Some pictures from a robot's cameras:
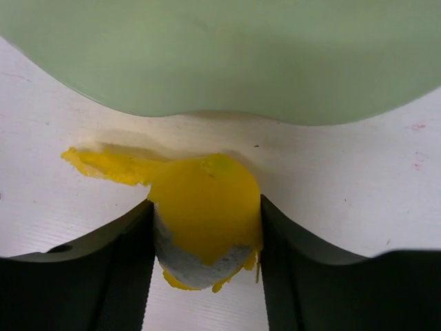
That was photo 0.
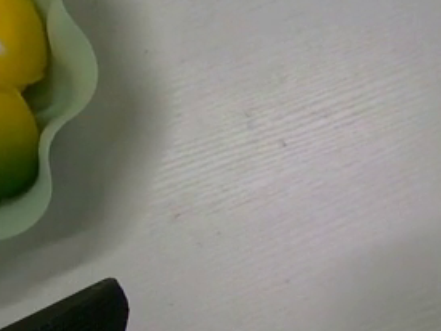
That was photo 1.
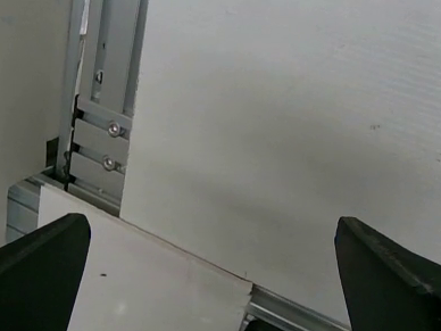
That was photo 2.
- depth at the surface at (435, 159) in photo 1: 14in
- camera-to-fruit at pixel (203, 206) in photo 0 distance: 5in
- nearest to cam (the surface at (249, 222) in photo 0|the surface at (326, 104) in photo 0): the surface at (326, 104) in photo 0
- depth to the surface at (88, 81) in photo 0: 3in
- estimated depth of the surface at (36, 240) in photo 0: 8in
